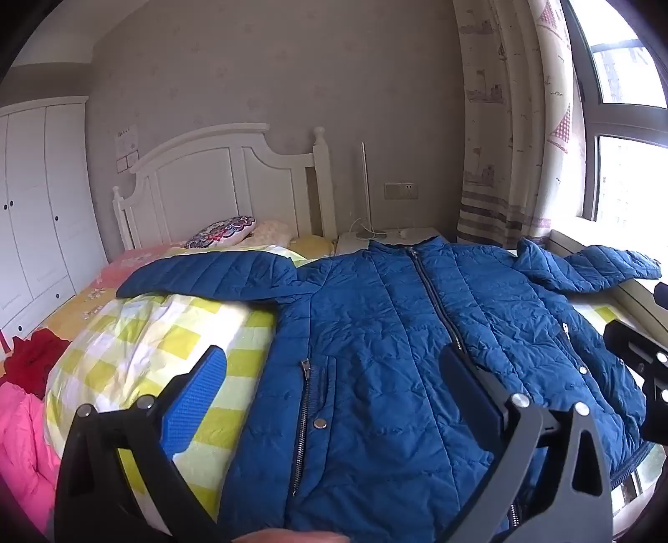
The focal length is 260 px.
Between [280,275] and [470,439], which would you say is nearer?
[470,439]

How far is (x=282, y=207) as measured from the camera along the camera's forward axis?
127.7 centimetres

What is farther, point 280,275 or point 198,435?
point 280,275

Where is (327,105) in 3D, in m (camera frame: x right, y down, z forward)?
(-0.028, -0.829, 1.068)

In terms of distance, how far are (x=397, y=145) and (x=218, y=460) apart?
4.355 ft

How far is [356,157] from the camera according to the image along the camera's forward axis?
117.5 cm

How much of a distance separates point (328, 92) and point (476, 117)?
0.704 meters

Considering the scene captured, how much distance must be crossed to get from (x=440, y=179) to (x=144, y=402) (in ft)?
4.569

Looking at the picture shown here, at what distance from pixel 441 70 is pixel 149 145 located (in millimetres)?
1744

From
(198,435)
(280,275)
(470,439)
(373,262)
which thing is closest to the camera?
(470,439)

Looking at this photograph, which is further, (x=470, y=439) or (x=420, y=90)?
(x=420, y=90)

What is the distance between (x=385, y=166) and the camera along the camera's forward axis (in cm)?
118.5

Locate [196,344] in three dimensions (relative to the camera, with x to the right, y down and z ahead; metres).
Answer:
(-0.206, 0.105, 0.338)

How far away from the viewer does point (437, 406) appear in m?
0.219

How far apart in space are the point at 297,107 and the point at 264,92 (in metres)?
0.208

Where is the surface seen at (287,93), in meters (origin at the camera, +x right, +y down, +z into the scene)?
(-0.230, -0.908, 1.048)

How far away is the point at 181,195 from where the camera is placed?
1265 millimetres

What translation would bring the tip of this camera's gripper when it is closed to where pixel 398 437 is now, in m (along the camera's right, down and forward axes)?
(0.060, 0.113, 0.064)

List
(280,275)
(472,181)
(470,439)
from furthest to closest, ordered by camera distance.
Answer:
(472,181)
(280,275)
(470,439)

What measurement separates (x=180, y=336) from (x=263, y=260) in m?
0.237

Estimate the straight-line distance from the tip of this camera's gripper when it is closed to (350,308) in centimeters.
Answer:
29.4

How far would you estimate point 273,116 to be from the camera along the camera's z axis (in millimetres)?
1102

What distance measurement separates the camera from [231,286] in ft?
1.463

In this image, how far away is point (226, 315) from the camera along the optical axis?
41.4cm

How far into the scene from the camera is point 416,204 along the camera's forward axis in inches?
49.46

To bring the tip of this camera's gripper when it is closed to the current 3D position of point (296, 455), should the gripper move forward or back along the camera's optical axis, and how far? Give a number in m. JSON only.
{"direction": "forward", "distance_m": 0.064}

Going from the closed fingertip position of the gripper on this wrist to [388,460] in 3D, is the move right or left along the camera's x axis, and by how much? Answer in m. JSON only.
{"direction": "right", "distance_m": 0.048}
